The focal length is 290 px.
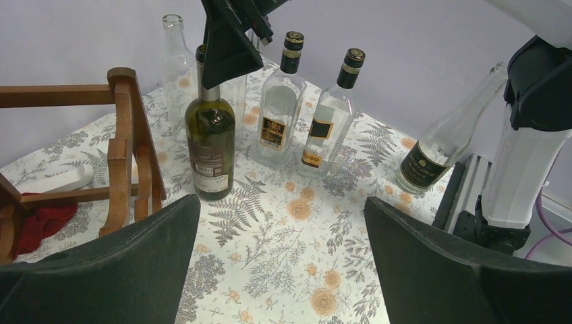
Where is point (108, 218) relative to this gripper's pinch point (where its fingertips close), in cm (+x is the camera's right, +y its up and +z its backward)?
(-14.9, -2.6, -9.4)

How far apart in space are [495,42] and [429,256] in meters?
0.704

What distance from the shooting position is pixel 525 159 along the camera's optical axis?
366 mm

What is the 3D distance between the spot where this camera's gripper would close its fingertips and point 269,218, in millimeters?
407

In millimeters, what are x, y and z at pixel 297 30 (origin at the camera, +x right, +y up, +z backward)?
(30, 389, -836)

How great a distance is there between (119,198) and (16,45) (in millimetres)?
396

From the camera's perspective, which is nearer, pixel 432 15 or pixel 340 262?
pixel 340 262

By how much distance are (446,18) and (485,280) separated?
0.723 m

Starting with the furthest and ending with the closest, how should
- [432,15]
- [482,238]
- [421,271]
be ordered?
[432,15]
[482,238]
[421,271]

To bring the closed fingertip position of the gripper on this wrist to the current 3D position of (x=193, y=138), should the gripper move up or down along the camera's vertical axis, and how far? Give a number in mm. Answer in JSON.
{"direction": "up", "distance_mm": 58}

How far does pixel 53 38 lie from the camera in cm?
48.4

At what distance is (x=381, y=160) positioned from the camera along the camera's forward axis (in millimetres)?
690

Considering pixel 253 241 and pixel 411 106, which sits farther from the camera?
pixel 411 106

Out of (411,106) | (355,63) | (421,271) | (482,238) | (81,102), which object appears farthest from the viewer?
(411,106)

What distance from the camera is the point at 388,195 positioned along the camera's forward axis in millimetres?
628

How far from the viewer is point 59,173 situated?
0.532 metres

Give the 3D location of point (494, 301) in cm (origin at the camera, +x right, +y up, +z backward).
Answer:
(4.2, -2.8, -5.9)

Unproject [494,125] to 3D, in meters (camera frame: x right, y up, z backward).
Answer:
(0.502, 0.095, -0.696)

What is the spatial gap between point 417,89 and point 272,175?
1.468 ft

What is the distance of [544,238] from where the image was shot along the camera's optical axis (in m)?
0.616

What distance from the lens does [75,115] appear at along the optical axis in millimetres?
589

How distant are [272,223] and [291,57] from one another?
29.3cm

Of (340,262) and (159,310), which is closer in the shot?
(159,310)

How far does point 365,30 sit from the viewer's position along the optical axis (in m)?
0.730

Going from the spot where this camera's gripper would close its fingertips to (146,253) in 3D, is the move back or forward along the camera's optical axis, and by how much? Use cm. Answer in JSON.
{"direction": "back", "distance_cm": 5.8}

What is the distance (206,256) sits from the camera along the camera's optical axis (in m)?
0.482

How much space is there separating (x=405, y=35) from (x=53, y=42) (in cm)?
71.4
